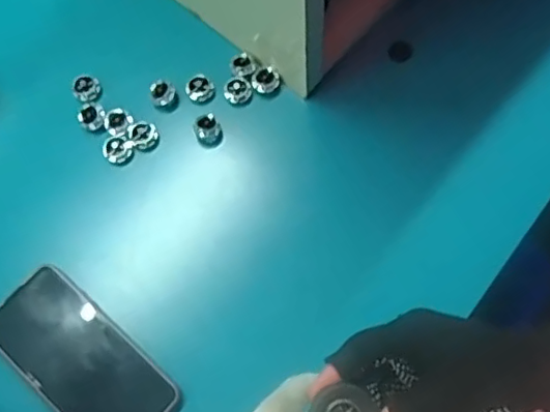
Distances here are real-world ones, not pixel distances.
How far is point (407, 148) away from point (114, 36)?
1.054 ft

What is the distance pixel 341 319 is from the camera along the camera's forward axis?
0.59 meters

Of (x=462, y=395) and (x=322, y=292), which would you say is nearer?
(x=462, y=395)

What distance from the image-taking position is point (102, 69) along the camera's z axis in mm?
635

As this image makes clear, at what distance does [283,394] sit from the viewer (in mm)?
374

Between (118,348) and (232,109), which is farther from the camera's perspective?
(232,109)

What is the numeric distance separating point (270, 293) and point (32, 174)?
0.852 ft

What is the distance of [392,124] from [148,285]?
282 millimetres

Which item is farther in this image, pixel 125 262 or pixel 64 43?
pixel 64 43

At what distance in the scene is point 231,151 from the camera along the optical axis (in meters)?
0.61

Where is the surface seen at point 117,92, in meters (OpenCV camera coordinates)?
(-0.156, -0.112, 0.622)

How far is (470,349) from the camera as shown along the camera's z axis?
363mm

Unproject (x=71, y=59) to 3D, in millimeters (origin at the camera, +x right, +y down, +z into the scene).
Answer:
(-206, -149, 638)

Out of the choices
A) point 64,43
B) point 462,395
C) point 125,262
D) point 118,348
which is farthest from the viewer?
point 64,43

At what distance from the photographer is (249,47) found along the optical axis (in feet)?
2.05

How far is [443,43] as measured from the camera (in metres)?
0.65

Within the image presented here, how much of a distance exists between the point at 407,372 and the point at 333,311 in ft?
0.77

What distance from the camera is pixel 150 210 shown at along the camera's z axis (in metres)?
0.59

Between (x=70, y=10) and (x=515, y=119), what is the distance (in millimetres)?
471

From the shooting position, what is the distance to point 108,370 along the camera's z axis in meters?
0.52

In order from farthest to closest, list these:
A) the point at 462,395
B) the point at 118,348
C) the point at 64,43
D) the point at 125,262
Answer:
the point at 64,43 > the point at 125,262 > the point at 118,348 > the point at 462,395

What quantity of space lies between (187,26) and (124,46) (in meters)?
0.07

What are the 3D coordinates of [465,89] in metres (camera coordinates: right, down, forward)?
(0.195, -0.119, 0.632)
